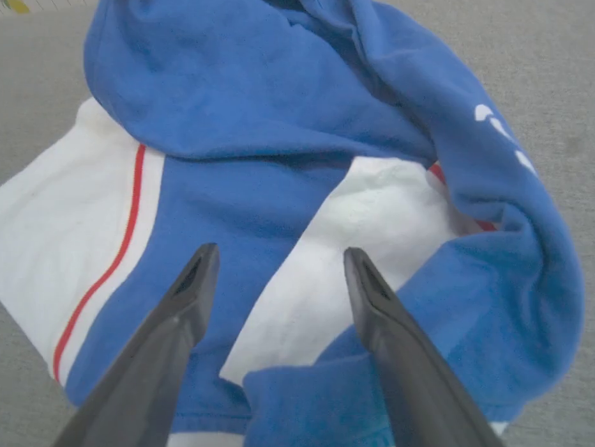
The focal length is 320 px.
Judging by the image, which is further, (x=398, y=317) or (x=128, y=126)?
(x=128, y=126)

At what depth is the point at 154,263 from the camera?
144 mm

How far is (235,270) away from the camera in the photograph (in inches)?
5.61

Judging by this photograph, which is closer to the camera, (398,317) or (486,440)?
(486,440)

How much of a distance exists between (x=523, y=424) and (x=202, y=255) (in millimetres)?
133

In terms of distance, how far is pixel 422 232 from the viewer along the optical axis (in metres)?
0.130

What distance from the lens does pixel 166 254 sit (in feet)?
0.479

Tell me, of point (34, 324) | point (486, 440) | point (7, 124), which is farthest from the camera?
point (7, 124)

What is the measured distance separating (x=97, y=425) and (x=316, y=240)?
0.094m

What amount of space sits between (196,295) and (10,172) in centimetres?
19.6

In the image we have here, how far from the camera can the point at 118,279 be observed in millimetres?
142

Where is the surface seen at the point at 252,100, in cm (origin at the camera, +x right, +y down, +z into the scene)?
(-2.5, -6.8, 17.3)

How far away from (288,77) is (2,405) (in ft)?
0.703

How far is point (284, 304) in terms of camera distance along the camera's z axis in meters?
0.123

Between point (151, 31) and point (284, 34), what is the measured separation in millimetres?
73

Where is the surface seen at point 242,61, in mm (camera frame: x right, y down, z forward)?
(-31, -91, 174)

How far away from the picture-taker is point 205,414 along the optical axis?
120mm

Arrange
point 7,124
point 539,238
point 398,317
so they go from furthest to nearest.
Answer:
point 7,124
point 539,238
point 398,317

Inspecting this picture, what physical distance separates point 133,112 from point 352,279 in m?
0.134

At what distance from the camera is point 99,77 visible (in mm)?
137

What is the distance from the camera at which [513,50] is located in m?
0.212

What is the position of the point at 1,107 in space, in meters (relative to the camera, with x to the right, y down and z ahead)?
(-0.230, -0.091, 0.220)

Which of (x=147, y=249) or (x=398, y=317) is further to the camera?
(x=147, y=249)
